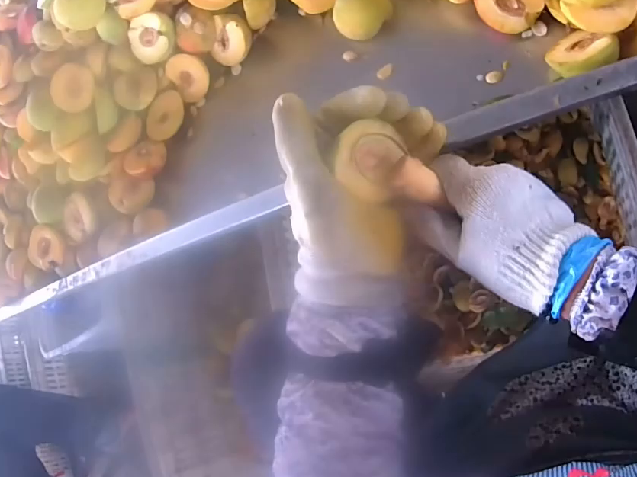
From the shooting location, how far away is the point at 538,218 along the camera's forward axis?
26.2 cm

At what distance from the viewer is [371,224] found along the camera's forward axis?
29.0 cm

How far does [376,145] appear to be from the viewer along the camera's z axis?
29.8cm

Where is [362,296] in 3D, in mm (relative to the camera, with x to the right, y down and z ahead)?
(27, 36, 289)

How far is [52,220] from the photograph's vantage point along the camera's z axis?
58.0 centimetres

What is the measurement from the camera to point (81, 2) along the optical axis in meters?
0.388

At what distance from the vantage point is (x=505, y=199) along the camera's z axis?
268 millimetres

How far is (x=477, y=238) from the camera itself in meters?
0.274

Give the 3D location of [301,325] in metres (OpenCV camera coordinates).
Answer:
(-0.012, 0.055, 0.294)

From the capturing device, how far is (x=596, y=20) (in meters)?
0.268

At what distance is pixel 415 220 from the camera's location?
0.299 meters

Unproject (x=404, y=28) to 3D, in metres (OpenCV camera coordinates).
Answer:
(0.077, -0.199, 0.408)
